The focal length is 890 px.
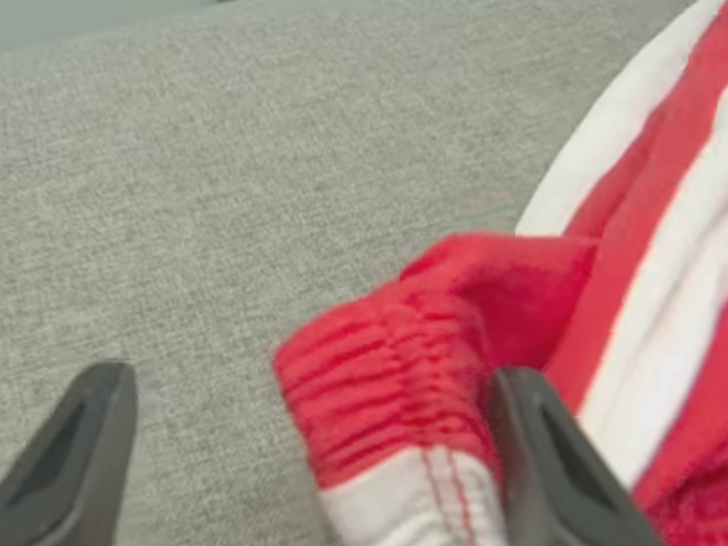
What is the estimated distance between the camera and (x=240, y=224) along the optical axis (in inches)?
7.70

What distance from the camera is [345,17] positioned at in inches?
10.61

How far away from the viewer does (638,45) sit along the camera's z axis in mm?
249

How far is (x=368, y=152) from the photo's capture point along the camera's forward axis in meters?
0.214

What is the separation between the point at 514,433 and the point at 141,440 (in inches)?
3.32

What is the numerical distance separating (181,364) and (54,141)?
0.087m

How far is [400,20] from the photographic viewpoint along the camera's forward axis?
269 millimetres

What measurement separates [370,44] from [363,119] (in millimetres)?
41

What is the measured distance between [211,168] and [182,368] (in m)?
0.062

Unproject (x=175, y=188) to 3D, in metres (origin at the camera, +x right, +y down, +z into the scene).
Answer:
(-0.044, -0.020, 0.206)

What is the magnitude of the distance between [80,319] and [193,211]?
0.039 meters

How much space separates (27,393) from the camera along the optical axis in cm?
16.1

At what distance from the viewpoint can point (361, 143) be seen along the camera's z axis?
218 mm

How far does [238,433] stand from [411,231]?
0.062 meters

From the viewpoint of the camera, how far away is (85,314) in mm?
175

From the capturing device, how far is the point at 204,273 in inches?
7.26

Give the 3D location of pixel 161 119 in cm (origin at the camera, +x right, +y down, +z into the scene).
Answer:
(-5.2, -3.9, 22.8)

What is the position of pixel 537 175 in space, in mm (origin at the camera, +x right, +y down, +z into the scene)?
(39, -22, 206)
